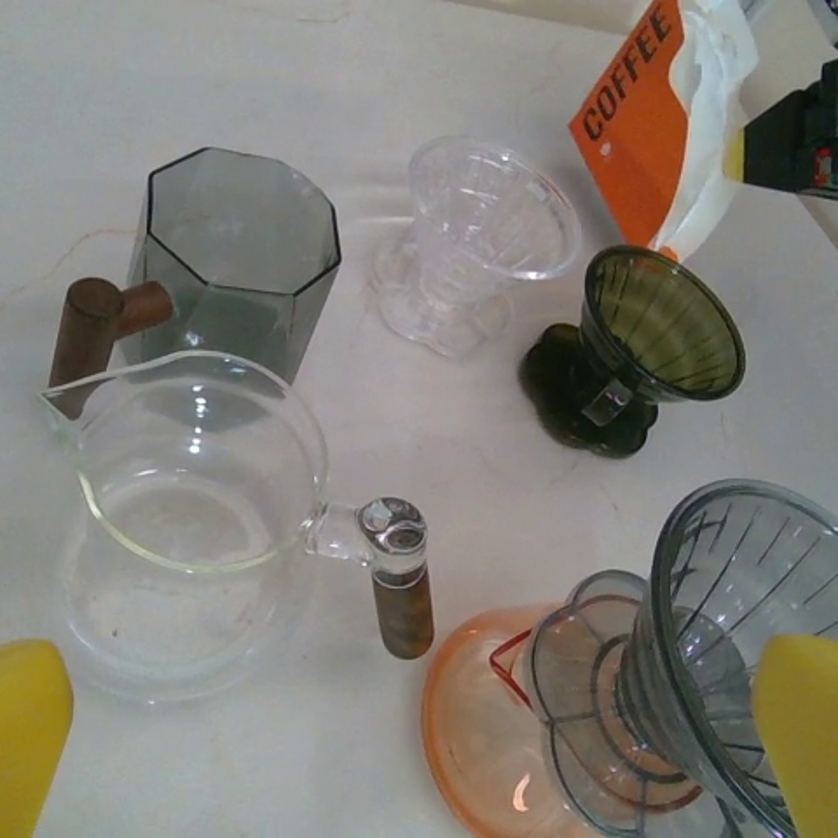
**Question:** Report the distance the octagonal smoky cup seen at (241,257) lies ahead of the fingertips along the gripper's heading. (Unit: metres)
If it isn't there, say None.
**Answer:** Approx. 0.203 m.

